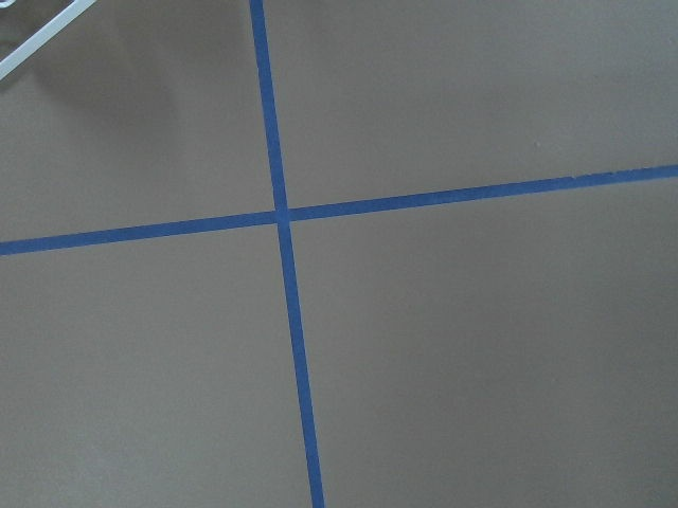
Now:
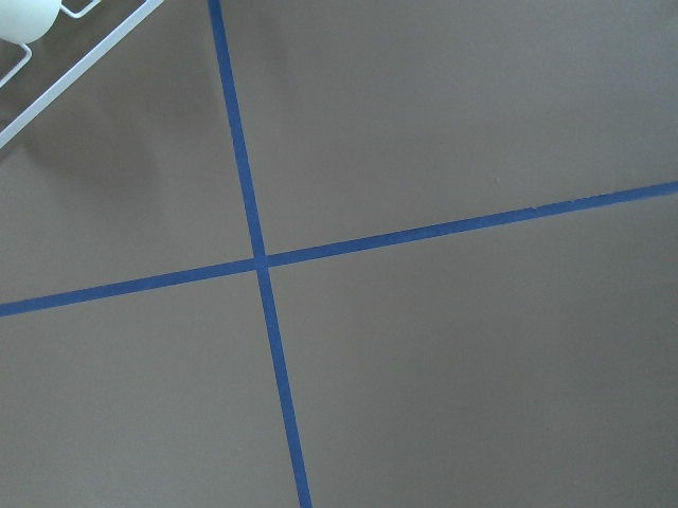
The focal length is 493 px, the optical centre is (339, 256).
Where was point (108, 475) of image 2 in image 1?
[109, 428]
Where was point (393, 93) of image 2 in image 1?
[435, 43]
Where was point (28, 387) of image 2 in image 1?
[28, 332]
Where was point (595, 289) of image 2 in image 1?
[628, 267]
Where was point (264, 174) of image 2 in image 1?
[291, 121]
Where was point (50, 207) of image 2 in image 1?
[59, 141]
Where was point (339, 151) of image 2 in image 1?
[373, 102]
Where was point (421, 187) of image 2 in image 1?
[456, 147]
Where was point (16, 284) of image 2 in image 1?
[19, 221]
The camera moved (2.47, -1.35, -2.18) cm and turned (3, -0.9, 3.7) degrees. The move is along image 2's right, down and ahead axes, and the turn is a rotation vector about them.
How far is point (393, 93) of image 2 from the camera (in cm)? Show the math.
In image 1: (435, 43)
Lens distortion: small
Without the rotation = (435, 43) rotated by (-3, 0.9, -3.7) degrees = (428, 67)
Shift in x = 428 - 393 = 35 px
Pixels from centre = 428 - 339 = 89 px
Depth = (focal length × move right - pixels from centre × move ahead) / shift = (493 × 2.47 - 89 × (-2.18)) / 35 = (1217.71 - (-194.02)) / 35 = 1411.73 / 35 = 40.3 cm
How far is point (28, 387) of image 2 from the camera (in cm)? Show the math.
In image 1: (28, 332)
Lens distortion: small
Without the rotation = (28, 332) rotated by (-3, 0.9, -3.7) degrees = (42, 378)
Shift in x = 42 - 28 = 14 px
Pixels from centre = 42 - 339 = -297 px
Depth = (focal length × move right - pixels from centre × move ahead) / shift = (493 × 2.47 - (-297) × (-2.18)) / 14 = (1217.71 - 647.46) / 14 = 570.25 / 14 = 40.7 cm
